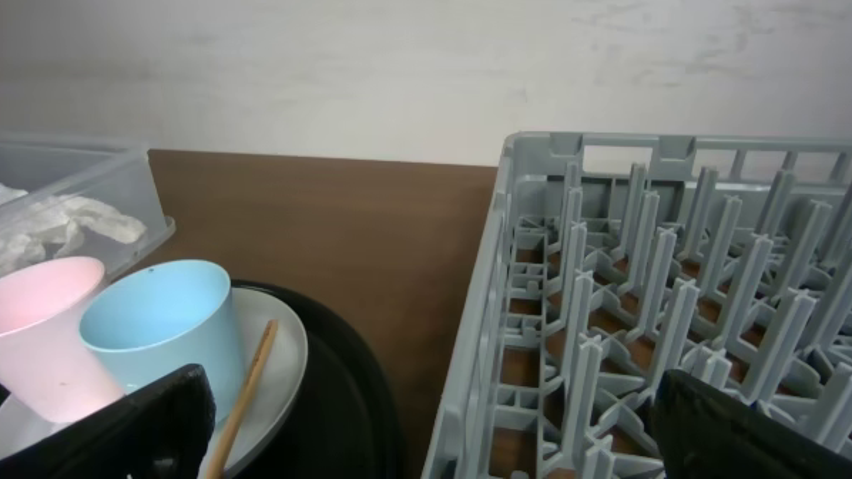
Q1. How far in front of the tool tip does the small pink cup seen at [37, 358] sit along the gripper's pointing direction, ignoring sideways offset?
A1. Around 12 centimetres.

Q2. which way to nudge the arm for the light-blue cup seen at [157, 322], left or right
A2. Left.

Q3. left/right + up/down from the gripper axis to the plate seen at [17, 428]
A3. Left by 25 centimetres / down by 16 centimetres.

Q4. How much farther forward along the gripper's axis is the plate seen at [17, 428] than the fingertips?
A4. Around 12 centimetres.

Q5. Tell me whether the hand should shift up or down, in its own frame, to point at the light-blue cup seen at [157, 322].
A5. Down.

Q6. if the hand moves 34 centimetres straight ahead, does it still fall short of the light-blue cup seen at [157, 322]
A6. No.

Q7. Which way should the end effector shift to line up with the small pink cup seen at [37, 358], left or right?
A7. Left.

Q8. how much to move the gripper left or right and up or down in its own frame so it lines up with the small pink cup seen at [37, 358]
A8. Left by 21 centimetres / down by 10 centimetres.

